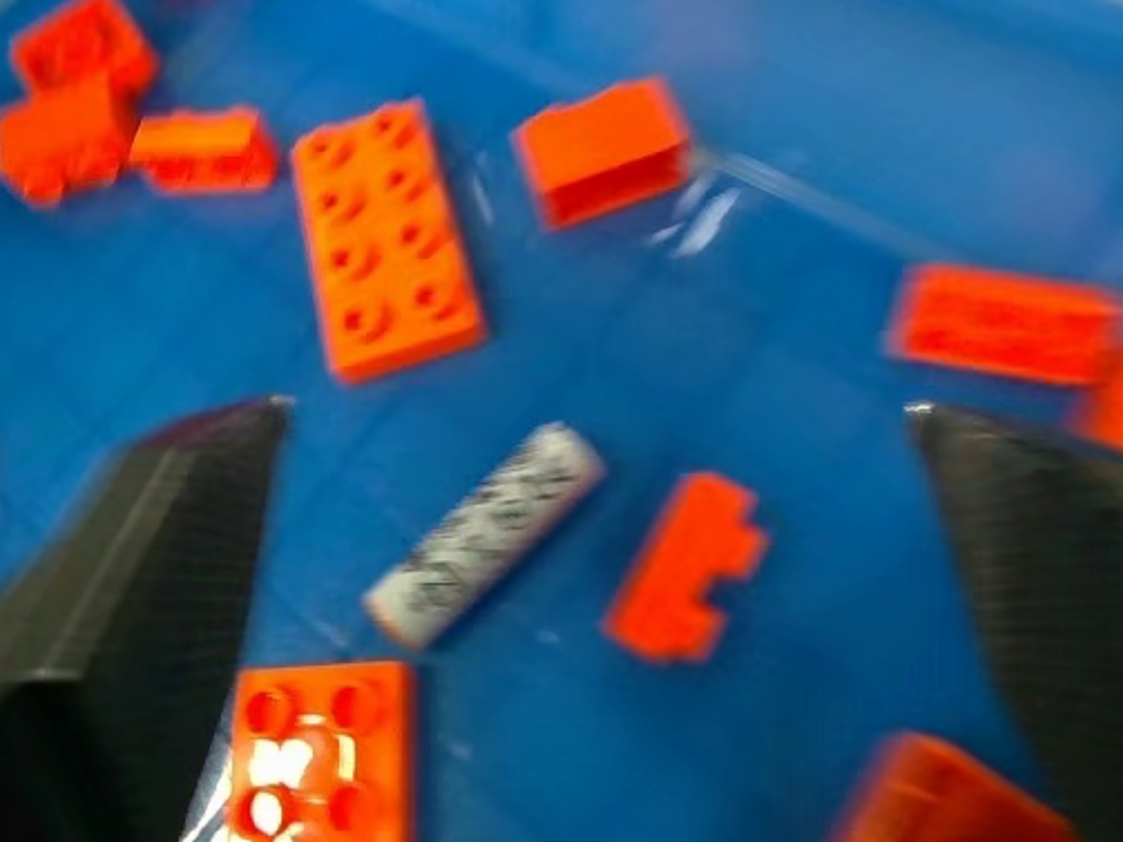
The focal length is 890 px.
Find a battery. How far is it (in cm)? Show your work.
Pixel: (487, 532)
Opposite edges: (385, 633), (584, 441)
Apparent span = √((584 − 385)² + (633 − 441)²) = 277 px
Actual span ≈ 5.0 cm
Distance from the camera = focal length × actual span ÷ apparent span = 890 × 5.0 ÷ 277 = 16.1 cm
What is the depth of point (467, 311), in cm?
18.1
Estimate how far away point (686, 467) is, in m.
0.16
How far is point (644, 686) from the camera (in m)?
0.15
